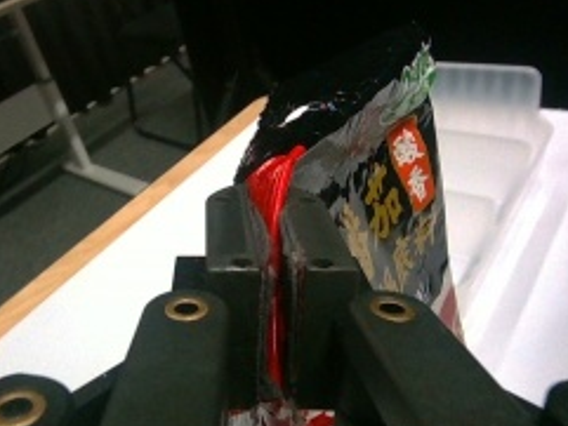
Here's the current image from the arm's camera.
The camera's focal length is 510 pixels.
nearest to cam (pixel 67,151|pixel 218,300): pixel 218,300
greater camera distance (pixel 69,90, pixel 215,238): pixel 69,90
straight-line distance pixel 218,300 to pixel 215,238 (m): 0.016
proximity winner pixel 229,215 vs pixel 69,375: pixel 229,215
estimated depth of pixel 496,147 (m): 0.432
